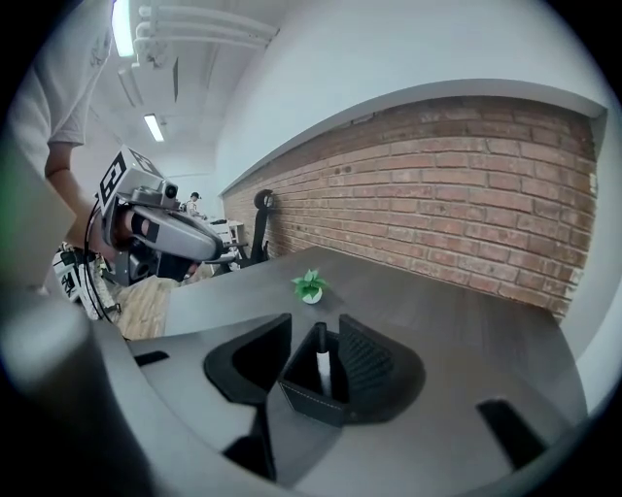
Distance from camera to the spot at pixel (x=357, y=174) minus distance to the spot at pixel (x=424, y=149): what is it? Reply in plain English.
The spot at pixel (x=357, y=174) is 24.7cm farther back.
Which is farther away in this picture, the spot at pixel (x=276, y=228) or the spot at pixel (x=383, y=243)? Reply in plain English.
The spot at pixel (x=276, y=228) lies farther out.
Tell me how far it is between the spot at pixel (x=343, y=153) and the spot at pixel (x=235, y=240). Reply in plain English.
The distance is about 237.0cm.
